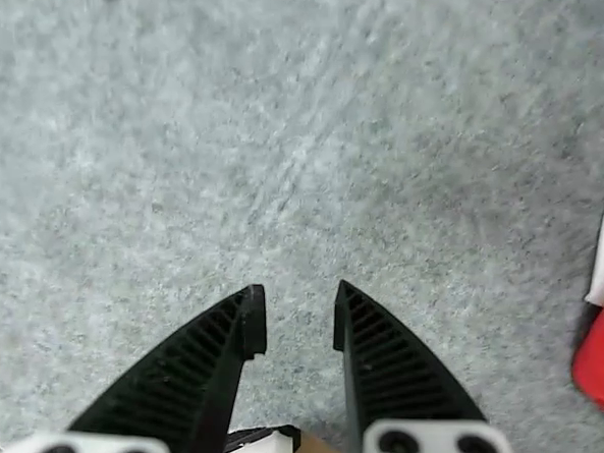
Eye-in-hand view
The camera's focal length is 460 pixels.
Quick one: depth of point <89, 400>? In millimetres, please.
About 207mm.

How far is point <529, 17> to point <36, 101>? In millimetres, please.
About 163mm.

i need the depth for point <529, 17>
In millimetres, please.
About 149mm.

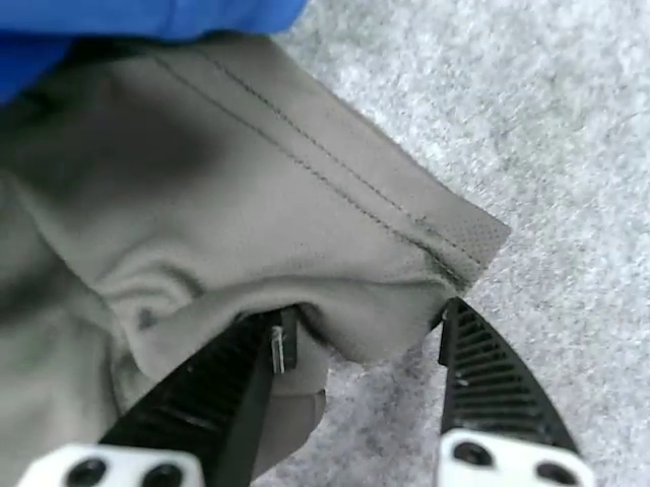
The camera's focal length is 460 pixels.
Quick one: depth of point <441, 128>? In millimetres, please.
About 128mm.

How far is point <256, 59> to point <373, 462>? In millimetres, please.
About 128mm.

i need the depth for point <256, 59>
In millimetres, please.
About 113mm.

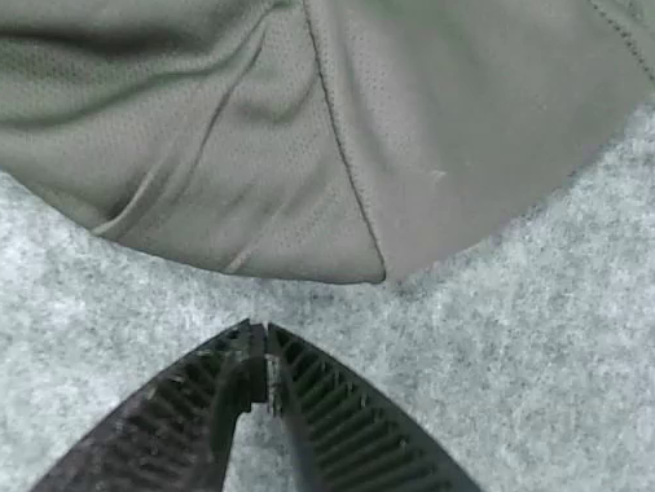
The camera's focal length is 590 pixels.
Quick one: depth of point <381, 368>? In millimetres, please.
About 148mm.

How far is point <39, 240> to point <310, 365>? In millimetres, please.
About 72mm.

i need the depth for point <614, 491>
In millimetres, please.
About 153mm.

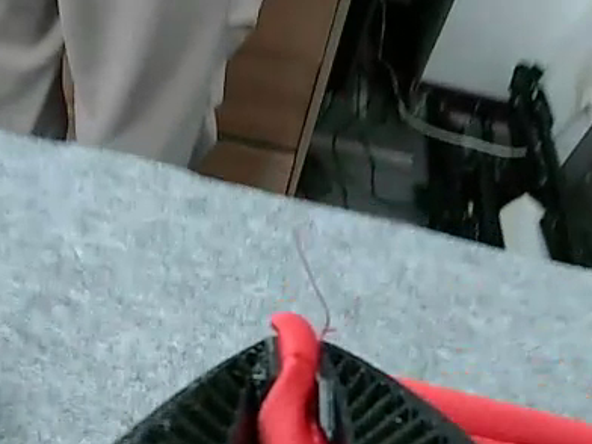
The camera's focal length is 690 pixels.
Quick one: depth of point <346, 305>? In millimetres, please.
About 348mm.

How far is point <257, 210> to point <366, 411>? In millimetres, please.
About 278mm.

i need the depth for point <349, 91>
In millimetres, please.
About 1312mm.

